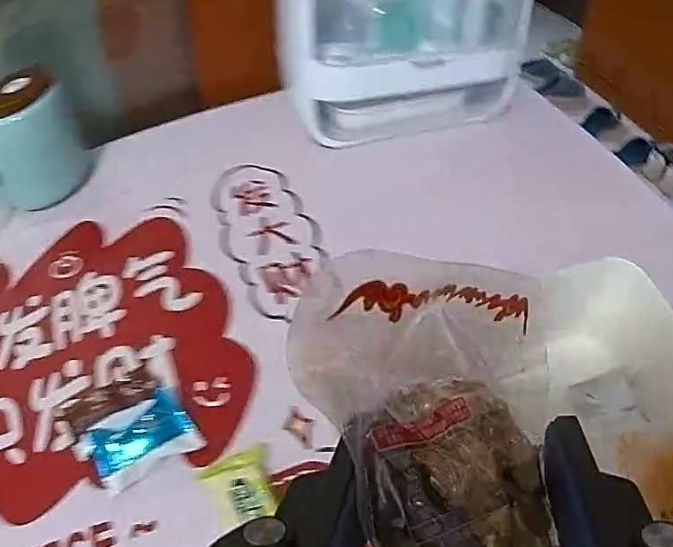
How far back from the lens is point column 594, row 35 (centimeters)? Answer: ~194.0 cm
What is the true 3D distance from point column 594, row 35 to point column 167, row 512 (centimeters)? Answer: ~229.5 cm
Out of point column 302, row 230 and point column 173, row 511, which one is the farther away? Answer: point column 302, row 230
Which is more close to camera, point column 11, row 228 or point column 186, row 308? Answer: point column 186, row 308
Could you work out the distance between point column 226, row 222 and point column 186, row 308 (centimeters)? Answer: ~10.5 cm
Let me know the depth of point column 167, row 512. I need it in centimeters. Answer: ~34.6 cm
Now find how far point column 11, row 228 is from point column 173, row 511. I need it in centimeters. Answer: ~39.4 cm
Can you tell how far point column 226, row 222 is from the camera (centimeters)? Answer: ~52.9 cm
